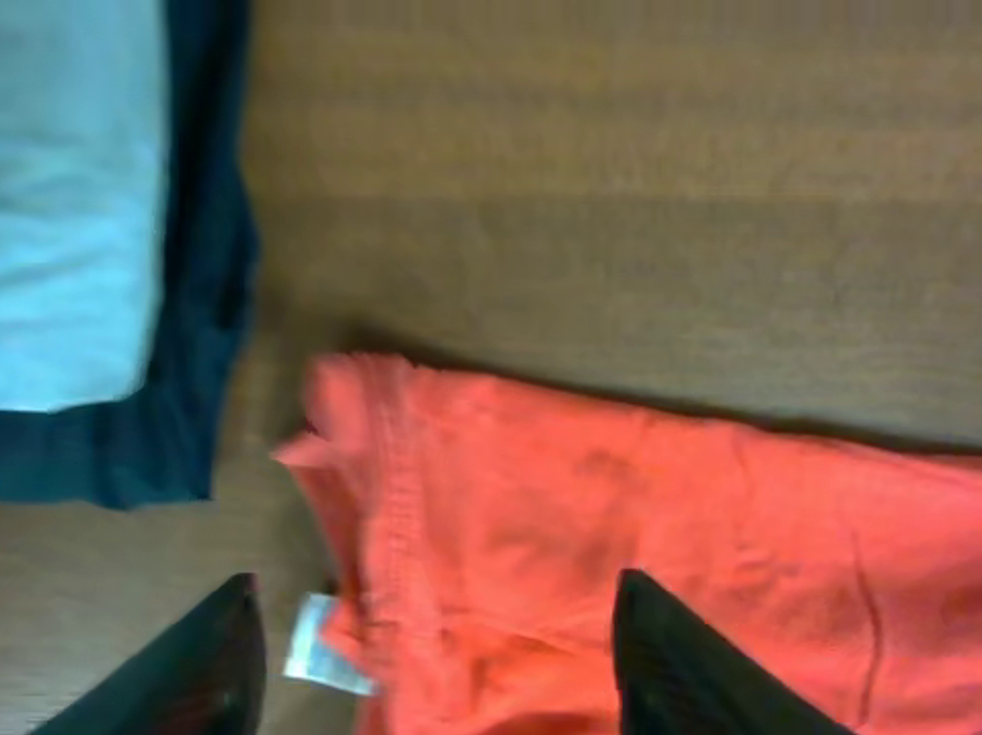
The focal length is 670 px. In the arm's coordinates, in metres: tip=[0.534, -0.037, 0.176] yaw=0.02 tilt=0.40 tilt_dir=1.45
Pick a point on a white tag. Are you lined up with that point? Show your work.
White tag: at (317, 641)
Going straight down, the gripper lands at: (416, 431)
Error right in the picture ≈ -0.041 m
Error up in the picture ≈ -0.091 m
Picture right, in the arm's axes = (cos(yaw), sin(yaw)) = (cos(0.02), sin(0.02)) = (1.000, 0.020)
Picture up, in the arm's axes = (-sin(yaw), cos(yaw)) = (-0.020, 1.000)
Move = error right × picture right + error up × picture up = -0.041 × (1.000, 0.020) + (-0.091) × (-0.020, 1.000) = (-0.039, -0.092) m
Goal = tip + move = (0.534, -0.037) + (-0.039, -0.092) = (0.495, -0.129) m
Length of the move = √((-0.039)² + (-0.092)²) = 0.100 m
Lined up (within 0.02 m)? 0.100 ≥ 0.02, so no
